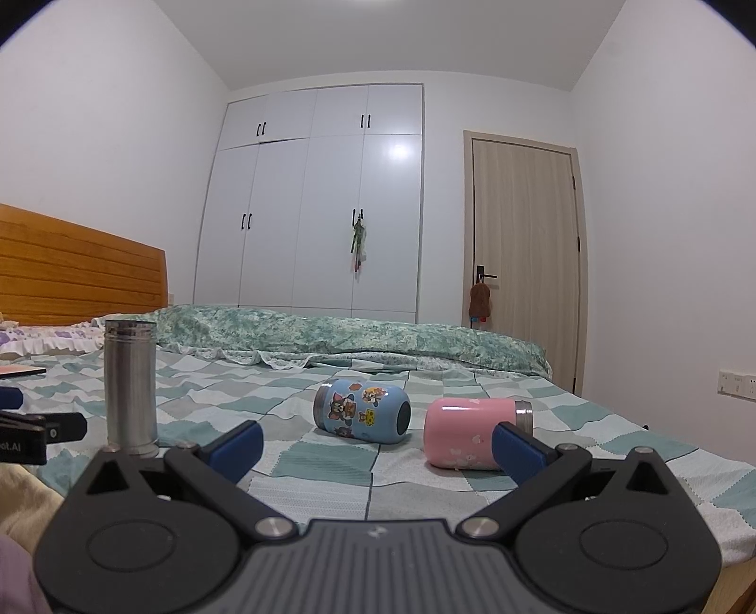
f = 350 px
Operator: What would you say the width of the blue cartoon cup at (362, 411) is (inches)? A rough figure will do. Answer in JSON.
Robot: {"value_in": 3}
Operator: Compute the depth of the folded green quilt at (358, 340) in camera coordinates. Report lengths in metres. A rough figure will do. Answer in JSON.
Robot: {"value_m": 1.17}
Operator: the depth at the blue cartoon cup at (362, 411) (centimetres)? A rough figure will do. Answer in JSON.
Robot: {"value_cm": 44}
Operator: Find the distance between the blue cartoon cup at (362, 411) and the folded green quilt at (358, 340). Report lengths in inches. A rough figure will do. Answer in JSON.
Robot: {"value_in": 29}
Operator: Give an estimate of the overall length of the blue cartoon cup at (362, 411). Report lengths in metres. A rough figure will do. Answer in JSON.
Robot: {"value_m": 0.13}
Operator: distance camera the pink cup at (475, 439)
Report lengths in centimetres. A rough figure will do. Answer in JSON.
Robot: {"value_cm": 34}
